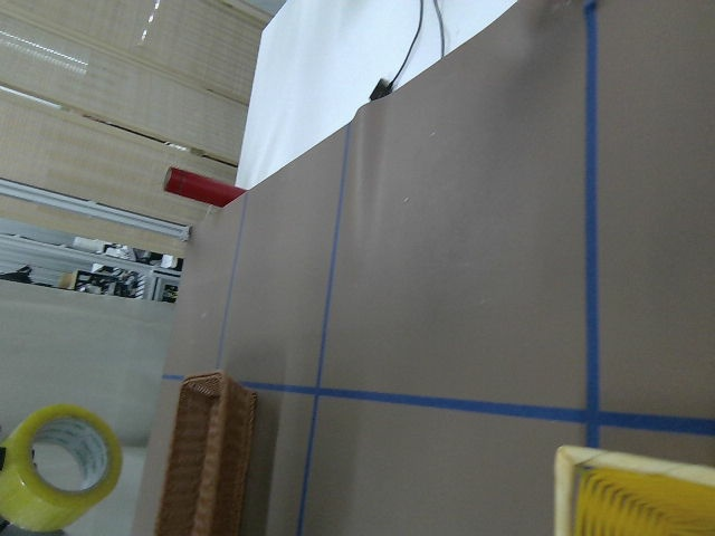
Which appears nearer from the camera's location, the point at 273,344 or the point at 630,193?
the point at 630,193

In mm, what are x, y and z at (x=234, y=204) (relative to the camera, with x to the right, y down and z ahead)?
(-262, -130, 1090)

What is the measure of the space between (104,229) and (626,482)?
1557 mm

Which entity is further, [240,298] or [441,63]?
[240,298]

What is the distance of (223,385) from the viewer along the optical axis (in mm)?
781

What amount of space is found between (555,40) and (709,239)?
0.245m

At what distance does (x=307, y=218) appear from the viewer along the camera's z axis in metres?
0.808

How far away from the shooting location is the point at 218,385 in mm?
821

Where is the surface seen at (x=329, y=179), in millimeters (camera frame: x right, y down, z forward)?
(-43, -131, 778)

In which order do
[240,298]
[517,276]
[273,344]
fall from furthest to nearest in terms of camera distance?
[240,298] → [273,344] → [517,276]

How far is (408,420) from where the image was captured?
526mm

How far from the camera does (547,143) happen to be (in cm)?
46.2

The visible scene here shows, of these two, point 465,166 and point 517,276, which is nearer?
point 517,276

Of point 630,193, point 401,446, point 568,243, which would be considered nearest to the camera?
point 630,193

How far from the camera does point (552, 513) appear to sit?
0.382 m

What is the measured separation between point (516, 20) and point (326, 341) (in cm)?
43.6

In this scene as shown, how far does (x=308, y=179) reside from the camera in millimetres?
834

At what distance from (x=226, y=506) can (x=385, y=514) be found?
344 millimetres

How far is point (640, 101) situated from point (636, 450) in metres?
0.261

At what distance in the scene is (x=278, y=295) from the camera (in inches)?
32.55

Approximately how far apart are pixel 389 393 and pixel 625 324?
0.867 ft

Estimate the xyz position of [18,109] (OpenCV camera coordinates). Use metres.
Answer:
(-1.051, -0.484, 1.590)

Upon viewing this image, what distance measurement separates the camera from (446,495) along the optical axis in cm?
46.5
